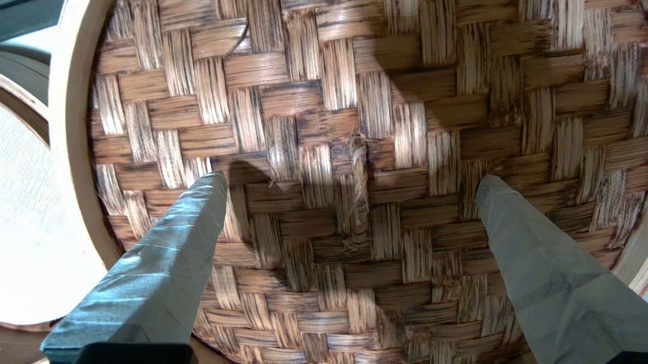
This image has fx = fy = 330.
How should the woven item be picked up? Gently, by its rim.
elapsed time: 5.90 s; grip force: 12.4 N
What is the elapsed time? The elapsed time is 5.90 s.
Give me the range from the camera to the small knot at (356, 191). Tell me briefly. Roughly 5.4 inches from the viewpoint.
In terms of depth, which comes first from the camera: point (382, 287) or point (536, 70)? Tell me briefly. Should be point (536, 70).
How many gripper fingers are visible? Two gripper fingers are visible.
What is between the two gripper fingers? A twisted, rope-like piece on the brown woven surface is between them.
